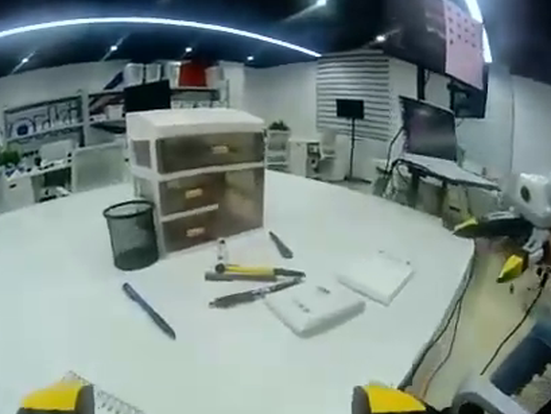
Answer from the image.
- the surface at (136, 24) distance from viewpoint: 3295 millimeters
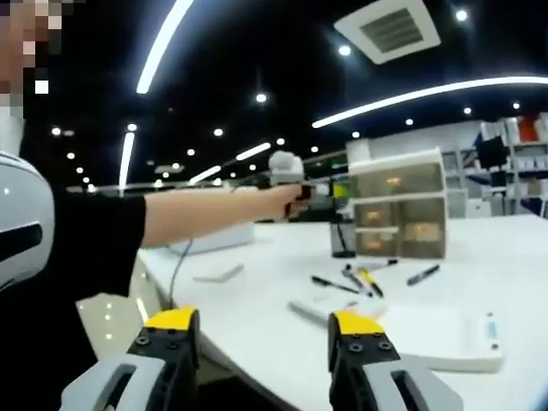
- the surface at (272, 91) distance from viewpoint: 3226 millimeters
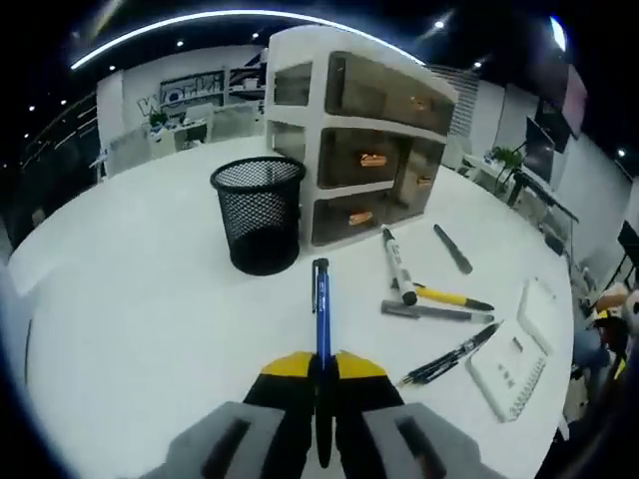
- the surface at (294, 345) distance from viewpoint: 156 millimeters
